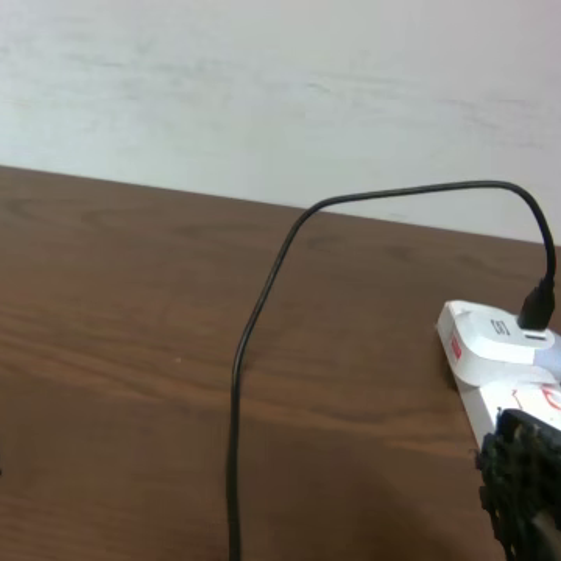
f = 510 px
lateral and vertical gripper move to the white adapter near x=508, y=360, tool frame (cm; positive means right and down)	[17.8, 10.9]
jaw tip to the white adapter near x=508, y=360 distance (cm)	28.8
